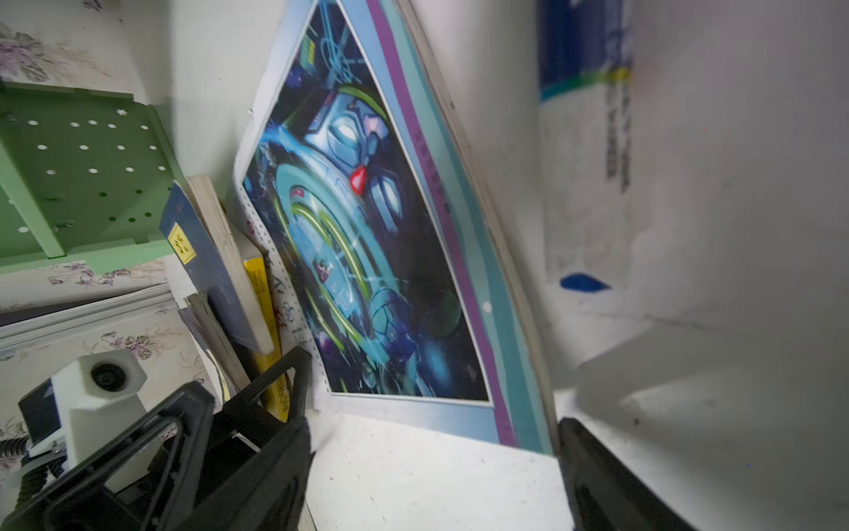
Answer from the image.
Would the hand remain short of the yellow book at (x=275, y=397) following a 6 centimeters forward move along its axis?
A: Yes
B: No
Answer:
A
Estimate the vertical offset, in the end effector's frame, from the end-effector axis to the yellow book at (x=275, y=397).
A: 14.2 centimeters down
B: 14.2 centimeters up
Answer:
A
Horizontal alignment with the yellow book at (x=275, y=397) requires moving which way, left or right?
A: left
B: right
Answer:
A
